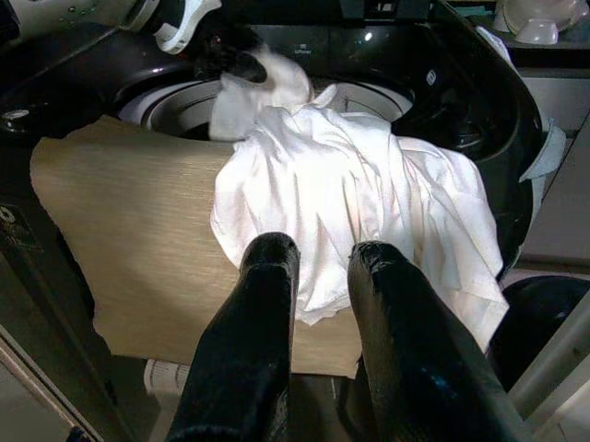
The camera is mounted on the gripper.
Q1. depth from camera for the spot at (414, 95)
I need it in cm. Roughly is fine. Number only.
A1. 52

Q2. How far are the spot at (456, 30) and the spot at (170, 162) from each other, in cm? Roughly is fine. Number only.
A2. 40

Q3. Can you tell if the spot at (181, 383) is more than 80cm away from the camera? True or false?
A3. false

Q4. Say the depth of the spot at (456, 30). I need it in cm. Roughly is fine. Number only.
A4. 47

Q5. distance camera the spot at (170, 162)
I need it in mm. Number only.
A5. 322

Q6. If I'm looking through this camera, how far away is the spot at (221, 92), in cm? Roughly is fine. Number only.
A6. 42

